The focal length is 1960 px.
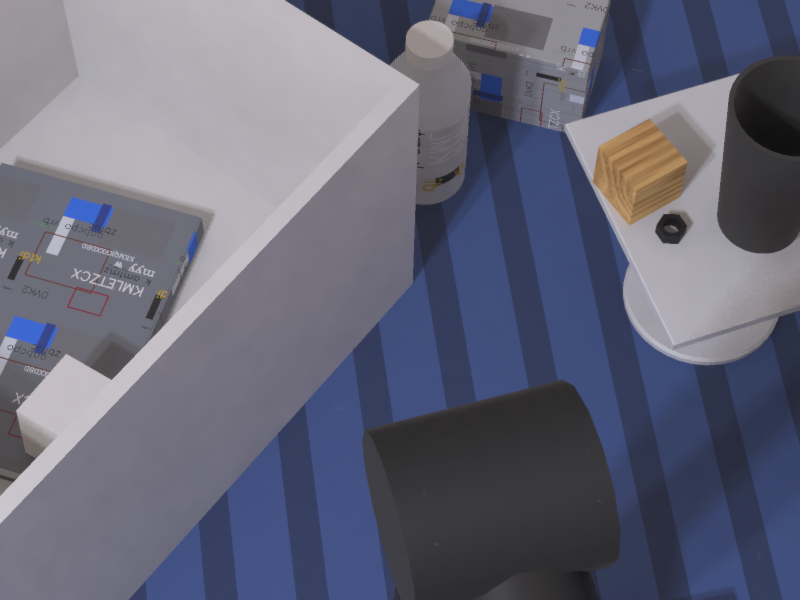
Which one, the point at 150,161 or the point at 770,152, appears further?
the point at 150,161

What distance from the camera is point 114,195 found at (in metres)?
1.316

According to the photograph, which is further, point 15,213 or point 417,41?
point 15,213

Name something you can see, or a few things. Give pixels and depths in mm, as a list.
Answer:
- cup (755, 170): 1100 mm
- bottle (437, 109): 1251 mm

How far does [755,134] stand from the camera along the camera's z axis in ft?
3.812

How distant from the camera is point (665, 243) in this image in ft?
3.879

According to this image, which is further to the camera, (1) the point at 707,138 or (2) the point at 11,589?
(1) the point at 707,138

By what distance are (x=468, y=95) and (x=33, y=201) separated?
0.987 feet

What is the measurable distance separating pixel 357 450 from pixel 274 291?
0.174m

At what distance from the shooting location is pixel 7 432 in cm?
122.5

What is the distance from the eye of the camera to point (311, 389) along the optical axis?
1.257 metres

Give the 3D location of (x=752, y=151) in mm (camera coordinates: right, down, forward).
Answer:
(195, -82, 1087)

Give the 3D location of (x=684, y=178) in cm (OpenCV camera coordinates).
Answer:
(17.5, -7.5, 120.7)

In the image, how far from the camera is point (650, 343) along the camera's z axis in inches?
50.53

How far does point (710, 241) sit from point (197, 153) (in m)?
0.375

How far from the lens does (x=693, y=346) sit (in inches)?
50.31

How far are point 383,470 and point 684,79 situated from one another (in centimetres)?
78.3

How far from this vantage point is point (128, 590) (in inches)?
46.58
